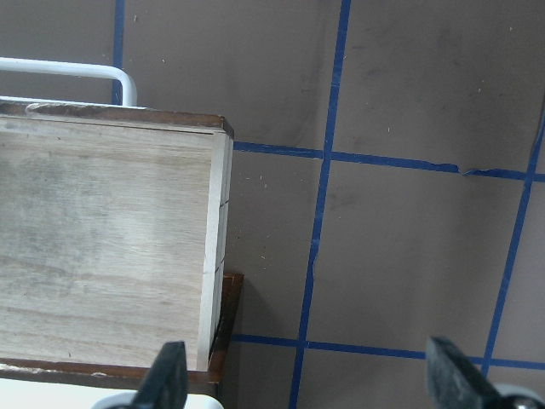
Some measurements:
Question: Which way is the handle from the fingertips, left or right, and how far? In inches, please. Digits only. Count right as positive.
Answer: -8.6

Question: My hand camera: how far up or down to the handle from my aim? In inches, please. Digits only. Count up as positive.
Answer: 6.0

Question: i need the depth for the handle
In inches, please. Digits only.
Answer: 12.0

